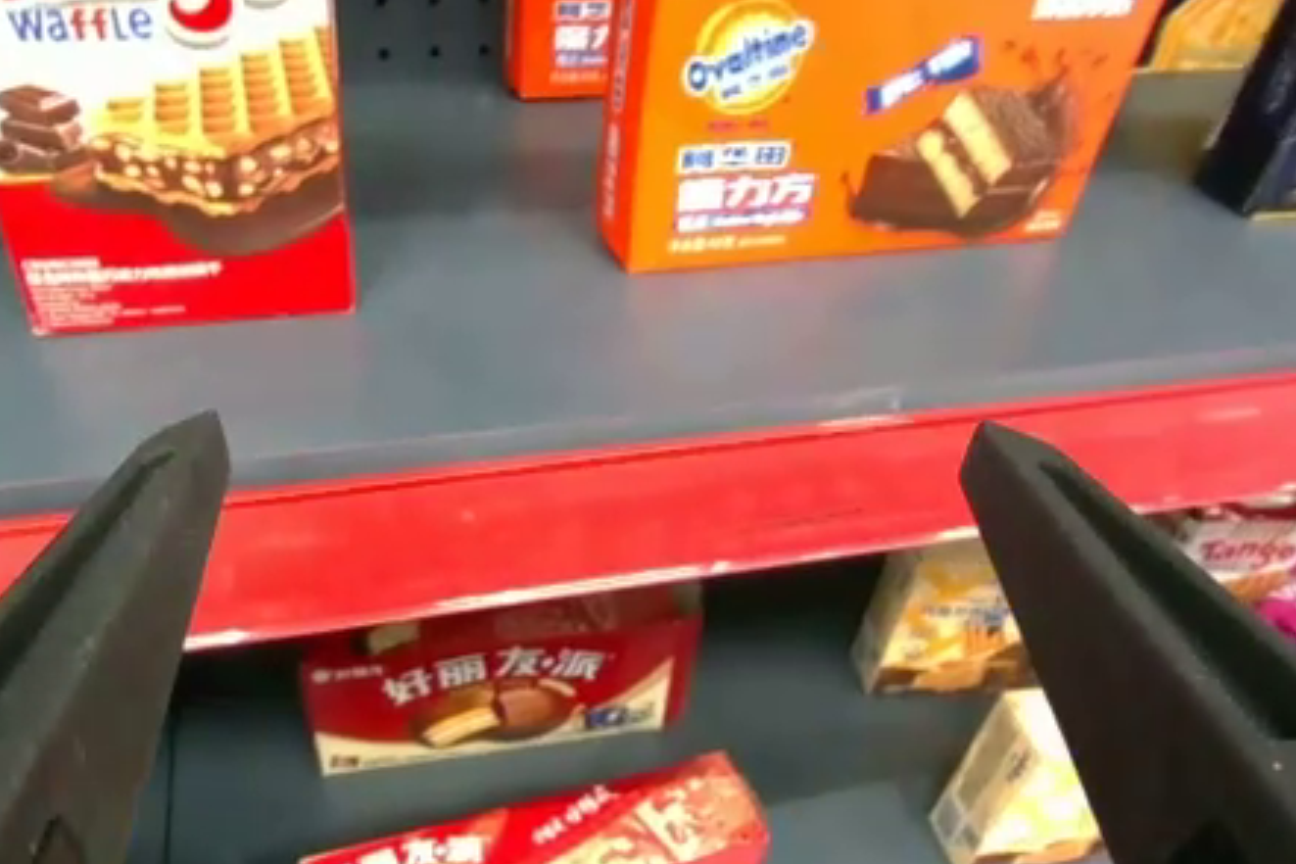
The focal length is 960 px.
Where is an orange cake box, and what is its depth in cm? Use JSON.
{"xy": [862, 101], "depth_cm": 30.2}
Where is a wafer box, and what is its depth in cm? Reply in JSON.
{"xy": [136, 57], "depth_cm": 24.6}
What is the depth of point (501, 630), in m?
0.59
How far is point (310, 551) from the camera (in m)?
0.25
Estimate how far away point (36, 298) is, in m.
0.28
